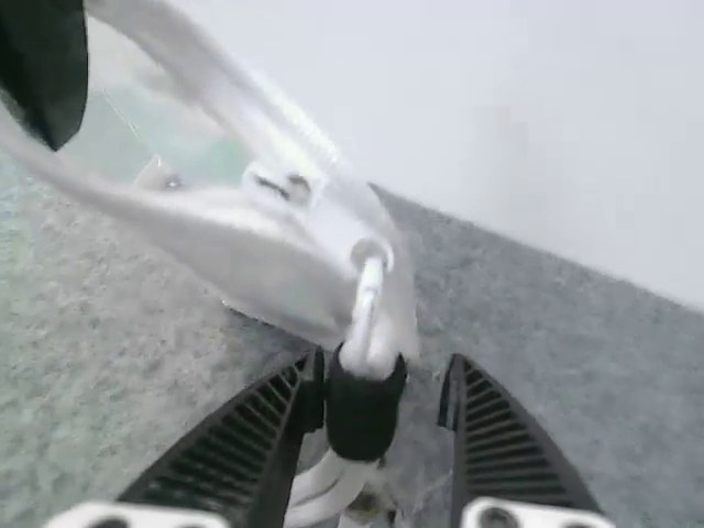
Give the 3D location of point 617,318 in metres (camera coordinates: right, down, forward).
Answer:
(0.190, 0.040, 0.373)

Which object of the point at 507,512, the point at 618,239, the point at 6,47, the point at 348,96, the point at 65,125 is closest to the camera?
the point at 507,512

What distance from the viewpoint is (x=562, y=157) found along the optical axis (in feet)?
1.287

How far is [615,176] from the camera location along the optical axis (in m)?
0.380

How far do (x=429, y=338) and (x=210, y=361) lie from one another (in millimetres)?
136

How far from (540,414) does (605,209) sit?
192mm

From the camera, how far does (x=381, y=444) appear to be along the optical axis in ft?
0.407

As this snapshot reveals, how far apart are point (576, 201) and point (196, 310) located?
30.3 cm

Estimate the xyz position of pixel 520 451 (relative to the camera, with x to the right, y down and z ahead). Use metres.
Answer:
(0.030, 0.036, 0.095)

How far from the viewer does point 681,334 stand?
0.368 meters

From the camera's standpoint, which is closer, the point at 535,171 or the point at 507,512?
the point at 507,512

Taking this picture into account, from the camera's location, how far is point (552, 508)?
0.259ft

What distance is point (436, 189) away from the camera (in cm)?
46.4

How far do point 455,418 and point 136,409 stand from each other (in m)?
0.193

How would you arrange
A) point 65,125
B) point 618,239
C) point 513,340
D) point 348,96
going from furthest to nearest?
point 348,96, point 618,239, point 513,340, point 65,125

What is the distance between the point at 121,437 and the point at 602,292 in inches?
13.81

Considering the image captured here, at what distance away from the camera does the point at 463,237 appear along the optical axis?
43.8cm

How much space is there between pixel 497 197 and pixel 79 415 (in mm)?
348

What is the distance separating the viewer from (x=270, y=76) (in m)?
0.503

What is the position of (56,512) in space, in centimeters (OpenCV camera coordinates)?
(-12.4, 10.0, 20.0)

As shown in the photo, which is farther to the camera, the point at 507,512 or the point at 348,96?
the point at 348,96

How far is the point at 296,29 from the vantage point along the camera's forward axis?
462 mm
